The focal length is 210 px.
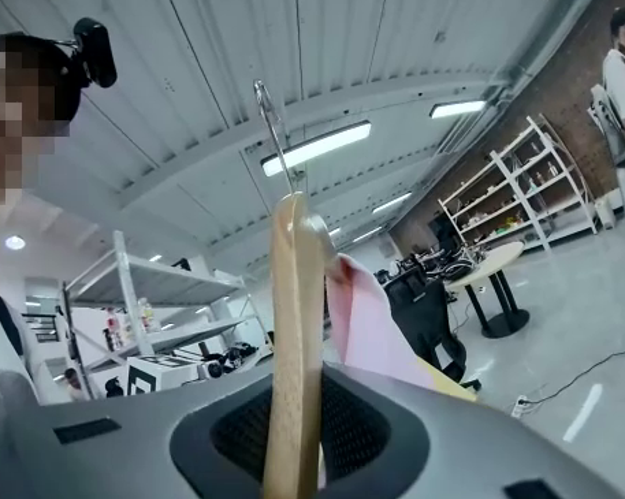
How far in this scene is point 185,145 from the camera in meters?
1.585

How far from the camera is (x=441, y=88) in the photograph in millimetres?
2035

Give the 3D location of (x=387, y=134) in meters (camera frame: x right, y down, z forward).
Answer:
(1.171, -1.790, 2.933)

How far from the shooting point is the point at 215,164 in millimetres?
1982

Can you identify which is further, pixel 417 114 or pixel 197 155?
pixel 417 114

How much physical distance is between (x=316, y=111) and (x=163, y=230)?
2.224m

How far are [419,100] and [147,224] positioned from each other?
3.824 metres

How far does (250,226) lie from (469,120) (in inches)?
179.71

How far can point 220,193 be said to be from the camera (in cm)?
242.6

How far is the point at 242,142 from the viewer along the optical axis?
66.04 inches

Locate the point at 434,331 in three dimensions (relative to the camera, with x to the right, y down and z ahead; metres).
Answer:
(0.817, 0.541, 1.225)

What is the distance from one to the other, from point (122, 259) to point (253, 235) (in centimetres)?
278.1

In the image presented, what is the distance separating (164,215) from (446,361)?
3161mm

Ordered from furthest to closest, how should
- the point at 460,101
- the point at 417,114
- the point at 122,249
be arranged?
1. the point at 417,114
2. the point at 460,101
3. the point at 122,249

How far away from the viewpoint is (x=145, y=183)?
1.560m

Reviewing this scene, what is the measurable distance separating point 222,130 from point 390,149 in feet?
9.508

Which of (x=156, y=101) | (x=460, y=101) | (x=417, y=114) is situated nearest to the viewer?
(x=156, y=101)

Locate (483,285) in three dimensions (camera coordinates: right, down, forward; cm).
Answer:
(321.4, 63.8, 326.2)

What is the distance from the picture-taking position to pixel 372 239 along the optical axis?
6.086m

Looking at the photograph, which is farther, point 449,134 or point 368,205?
point 368,205

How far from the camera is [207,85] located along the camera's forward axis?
1222mm

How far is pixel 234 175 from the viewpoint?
228.5 centimetres

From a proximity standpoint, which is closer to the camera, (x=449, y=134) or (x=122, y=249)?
(x=122, y=249)
